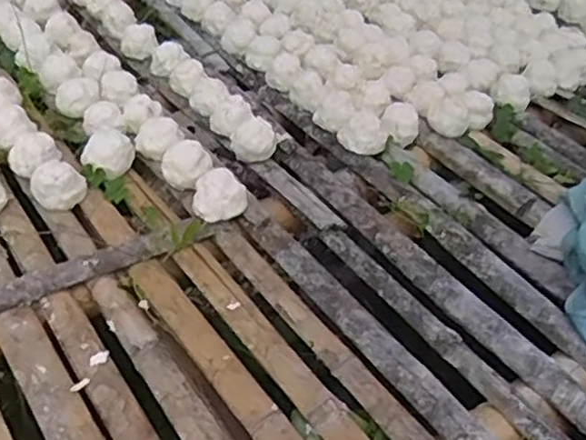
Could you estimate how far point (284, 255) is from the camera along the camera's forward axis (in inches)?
35.14

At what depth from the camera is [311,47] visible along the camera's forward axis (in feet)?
3.907

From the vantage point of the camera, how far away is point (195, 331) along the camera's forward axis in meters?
0.799

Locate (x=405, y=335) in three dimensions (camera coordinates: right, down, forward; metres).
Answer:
(0.138, 0.141, 0.800)

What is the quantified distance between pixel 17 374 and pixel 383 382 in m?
0.412

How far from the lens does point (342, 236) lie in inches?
36.26

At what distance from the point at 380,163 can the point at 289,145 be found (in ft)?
0.487

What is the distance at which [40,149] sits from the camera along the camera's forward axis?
0.976m

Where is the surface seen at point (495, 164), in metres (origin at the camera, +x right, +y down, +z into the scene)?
(0.323, -0.089, 1.040)

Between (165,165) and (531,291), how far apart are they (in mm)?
540

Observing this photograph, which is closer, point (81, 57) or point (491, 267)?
point (491, 267)

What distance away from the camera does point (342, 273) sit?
0.872 metres

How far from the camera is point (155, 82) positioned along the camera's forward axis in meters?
1.186

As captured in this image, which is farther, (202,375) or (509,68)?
(509,68)

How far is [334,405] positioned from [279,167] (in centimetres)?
41.5

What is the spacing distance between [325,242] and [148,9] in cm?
75.9

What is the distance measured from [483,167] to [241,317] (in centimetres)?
46.7

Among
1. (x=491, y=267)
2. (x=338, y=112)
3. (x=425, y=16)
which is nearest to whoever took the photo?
(x=491, y=267)

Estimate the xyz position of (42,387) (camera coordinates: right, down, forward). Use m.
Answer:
(-0.274, 0.183, 0.729)

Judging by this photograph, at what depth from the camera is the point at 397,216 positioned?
937mm

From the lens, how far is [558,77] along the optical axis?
1179mm

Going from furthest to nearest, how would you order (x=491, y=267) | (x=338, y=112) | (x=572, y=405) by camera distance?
(x=338, y=112)
(x=491, y=267)
(x=572, y=405)

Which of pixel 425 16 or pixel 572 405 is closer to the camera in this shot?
pixel 572 405
